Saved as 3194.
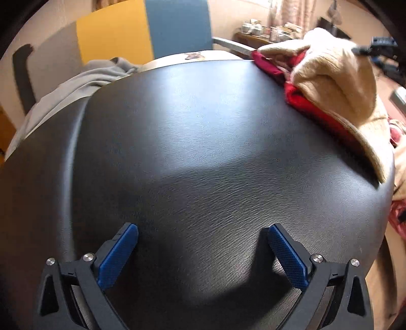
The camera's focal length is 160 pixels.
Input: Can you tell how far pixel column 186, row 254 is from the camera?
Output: 11.4 centimeters
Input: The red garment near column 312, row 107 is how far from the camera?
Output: 20.8 centimeters
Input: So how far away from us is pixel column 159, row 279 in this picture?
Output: 10.2 centimeters
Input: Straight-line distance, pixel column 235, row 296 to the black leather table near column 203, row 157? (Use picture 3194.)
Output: 13.6 centimeters
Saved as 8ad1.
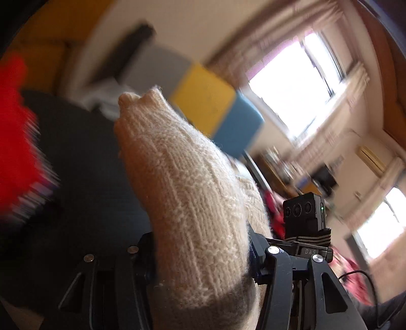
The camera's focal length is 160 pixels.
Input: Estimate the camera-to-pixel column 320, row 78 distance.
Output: 130.3 centimeters
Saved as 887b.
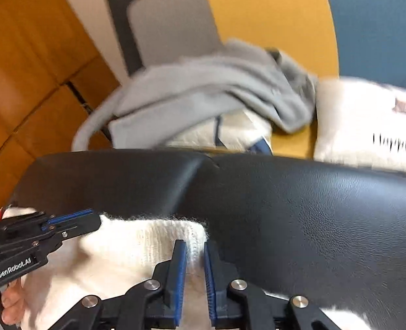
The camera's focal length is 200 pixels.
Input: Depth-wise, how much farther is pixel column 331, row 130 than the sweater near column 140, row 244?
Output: 22.5 centimeters
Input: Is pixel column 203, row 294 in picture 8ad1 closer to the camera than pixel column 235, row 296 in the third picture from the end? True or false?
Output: true
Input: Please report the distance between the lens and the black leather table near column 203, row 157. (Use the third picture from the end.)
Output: 16.5 centimeters
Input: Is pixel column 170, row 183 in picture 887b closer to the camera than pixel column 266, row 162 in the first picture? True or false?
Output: false
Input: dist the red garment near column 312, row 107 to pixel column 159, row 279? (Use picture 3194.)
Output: 32.8 centimeters
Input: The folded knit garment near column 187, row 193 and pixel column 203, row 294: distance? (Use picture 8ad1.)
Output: 5.4 centimeters
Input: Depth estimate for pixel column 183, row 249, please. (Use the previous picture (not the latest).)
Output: 7.1 centimeters
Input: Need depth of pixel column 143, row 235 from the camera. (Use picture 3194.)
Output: 12.2 centimeters
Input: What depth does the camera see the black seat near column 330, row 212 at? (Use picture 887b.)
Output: 16.5 centimeters
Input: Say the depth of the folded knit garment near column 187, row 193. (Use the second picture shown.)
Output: 8.1 centimeters
